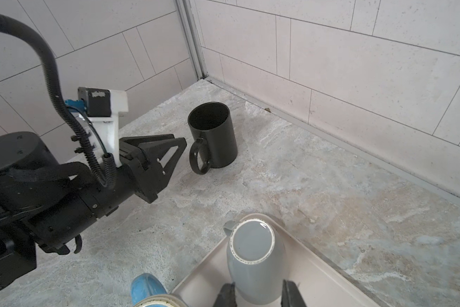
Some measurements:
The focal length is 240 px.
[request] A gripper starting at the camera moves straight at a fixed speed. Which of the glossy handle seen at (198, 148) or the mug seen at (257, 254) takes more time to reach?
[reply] the glossy handle
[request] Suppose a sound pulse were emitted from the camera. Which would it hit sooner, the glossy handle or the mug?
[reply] the mug
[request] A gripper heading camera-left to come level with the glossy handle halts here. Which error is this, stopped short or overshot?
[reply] stopped short
